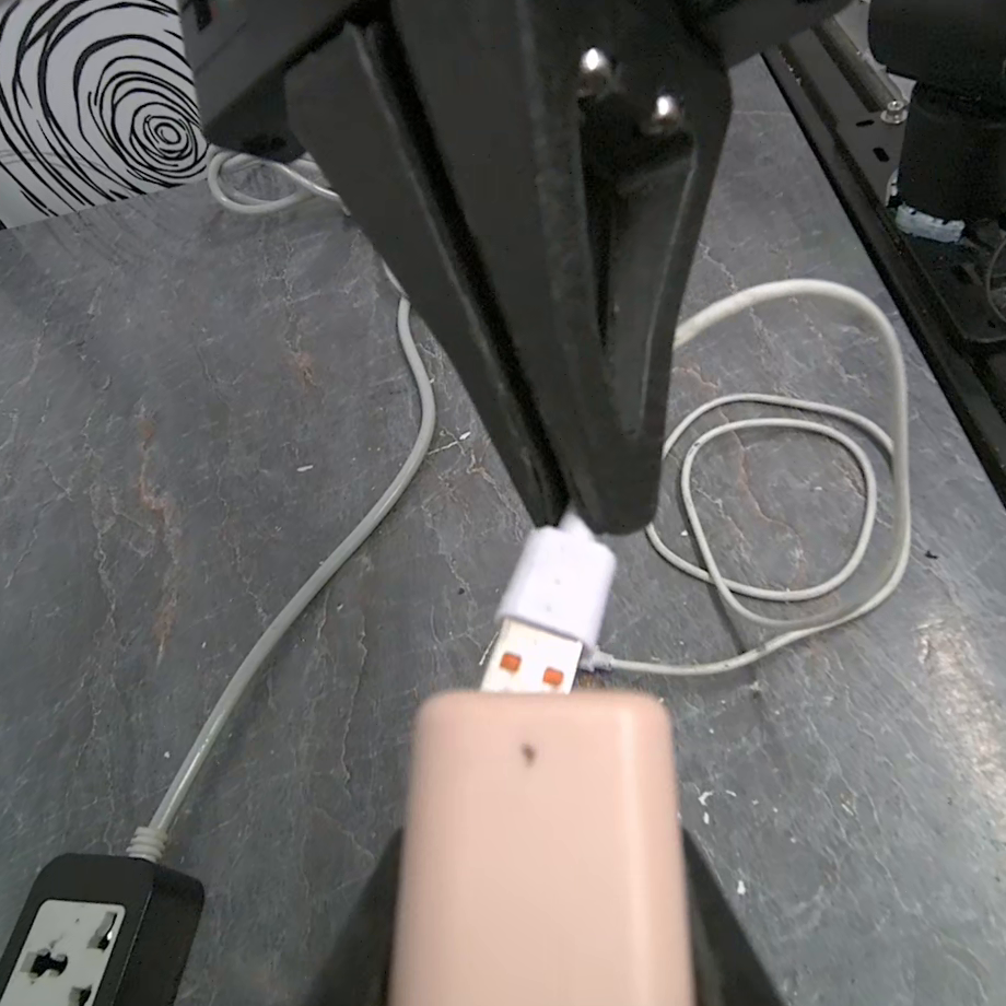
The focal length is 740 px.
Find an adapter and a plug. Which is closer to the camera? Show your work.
Adapter: at (546, 860), depth: about 6.5 cm
Plug: at (556, 593), depth: about 10.7 cm
Depths: 6.5 < 10.7
Answer: adapter
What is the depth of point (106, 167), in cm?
68.9
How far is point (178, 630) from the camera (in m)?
0.348
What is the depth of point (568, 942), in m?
0.063
